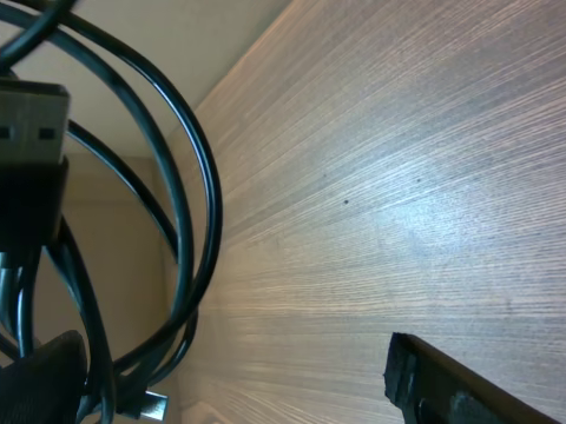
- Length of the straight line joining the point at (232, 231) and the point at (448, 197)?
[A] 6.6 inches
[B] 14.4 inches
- B
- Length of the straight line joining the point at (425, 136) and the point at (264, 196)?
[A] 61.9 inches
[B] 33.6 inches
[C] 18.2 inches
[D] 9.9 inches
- D
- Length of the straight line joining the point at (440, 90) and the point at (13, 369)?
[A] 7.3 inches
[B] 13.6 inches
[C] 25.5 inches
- B
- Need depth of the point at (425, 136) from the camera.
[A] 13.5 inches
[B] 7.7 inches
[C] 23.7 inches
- A
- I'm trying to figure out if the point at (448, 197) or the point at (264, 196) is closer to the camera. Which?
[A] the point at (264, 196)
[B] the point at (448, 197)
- B
